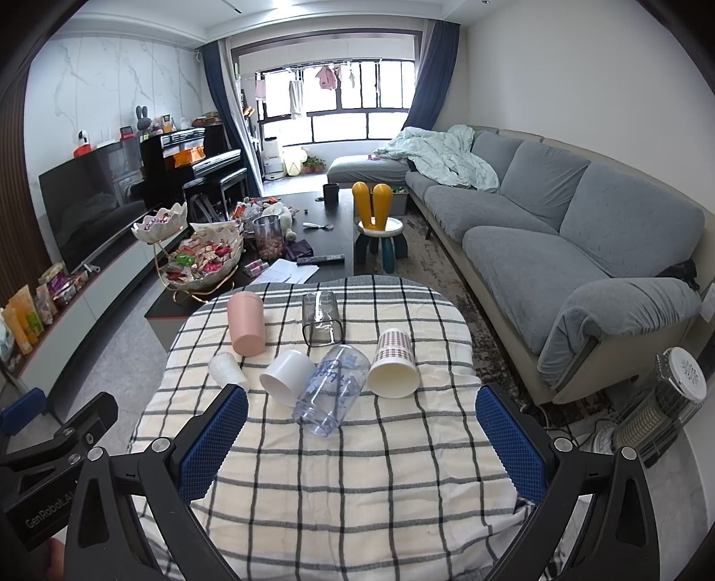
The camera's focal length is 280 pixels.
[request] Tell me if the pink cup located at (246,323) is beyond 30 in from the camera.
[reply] no
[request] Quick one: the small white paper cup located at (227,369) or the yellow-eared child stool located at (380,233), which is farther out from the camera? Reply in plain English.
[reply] It would be the yellow-eared child stool.
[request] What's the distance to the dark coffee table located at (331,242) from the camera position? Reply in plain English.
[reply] Approximately 39.6 in.
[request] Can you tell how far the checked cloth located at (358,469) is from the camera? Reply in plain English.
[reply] 11.9 in from the camera.
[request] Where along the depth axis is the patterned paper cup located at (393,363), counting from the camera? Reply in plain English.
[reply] Looks like 13.8 in.
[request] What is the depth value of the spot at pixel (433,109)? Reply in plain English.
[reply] Depth: 100.3 in.
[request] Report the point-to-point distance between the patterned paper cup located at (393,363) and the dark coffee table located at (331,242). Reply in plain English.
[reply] Just about 29.4 in.
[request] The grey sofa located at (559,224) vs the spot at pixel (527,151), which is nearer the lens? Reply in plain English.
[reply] Looks like the grey sofa located at (559,224).
